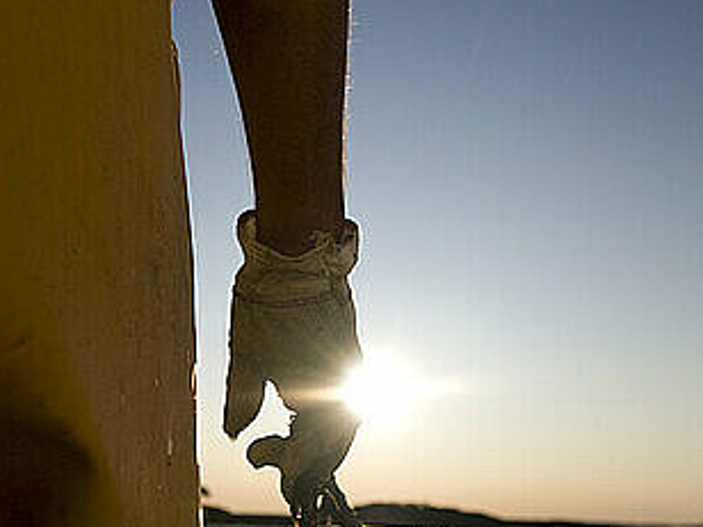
[INFO] distance from camera to the white work glove: 1.36 meters
